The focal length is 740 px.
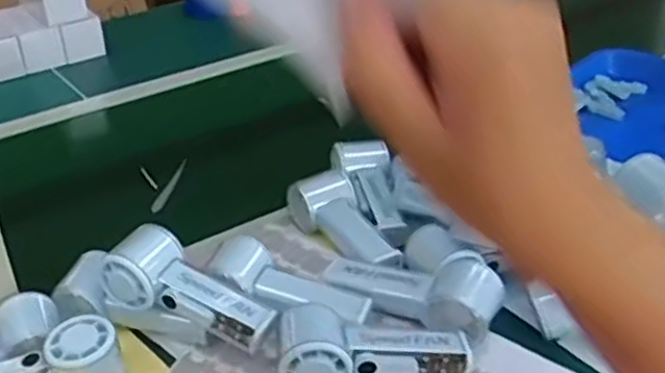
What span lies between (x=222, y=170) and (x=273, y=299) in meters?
0.375

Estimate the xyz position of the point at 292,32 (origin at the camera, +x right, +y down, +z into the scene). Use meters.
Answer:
(-0.014, -0.054, 0.259)

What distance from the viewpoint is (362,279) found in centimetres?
68.2

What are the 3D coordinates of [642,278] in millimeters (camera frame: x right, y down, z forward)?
(110, 33, 279)

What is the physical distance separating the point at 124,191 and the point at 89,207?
5.4 cm

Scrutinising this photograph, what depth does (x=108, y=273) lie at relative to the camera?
616mm

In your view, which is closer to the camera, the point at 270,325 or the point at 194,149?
the point at 270,325

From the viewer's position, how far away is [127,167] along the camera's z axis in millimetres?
982

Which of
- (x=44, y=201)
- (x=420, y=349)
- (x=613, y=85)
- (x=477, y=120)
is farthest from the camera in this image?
(x=613, y=85)

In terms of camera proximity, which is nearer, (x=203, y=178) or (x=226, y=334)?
(x=226, y=334)

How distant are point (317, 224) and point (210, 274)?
167 millimetres

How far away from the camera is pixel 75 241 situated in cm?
98.7

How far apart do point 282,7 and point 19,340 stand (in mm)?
462

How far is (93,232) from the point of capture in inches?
39.02

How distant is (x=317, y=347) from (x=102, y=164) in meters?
0.533

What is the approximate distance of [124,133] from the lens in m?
0.972

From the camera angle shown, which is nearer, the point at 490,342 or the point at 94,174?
the point at 490,342

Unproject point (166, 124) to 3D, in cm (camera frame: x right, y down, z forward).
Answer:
(-22.2, -8.3, 97.0)

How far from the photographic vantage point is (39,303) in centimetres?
62.4

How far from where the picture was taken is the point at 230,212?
99.9 centimetres

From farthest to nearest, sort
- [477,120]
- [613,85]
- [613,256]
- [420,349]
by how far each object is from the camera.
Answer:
[613,85], [420,349], [613,256], [477,120]

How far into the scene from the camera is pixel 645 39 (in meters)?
2.496
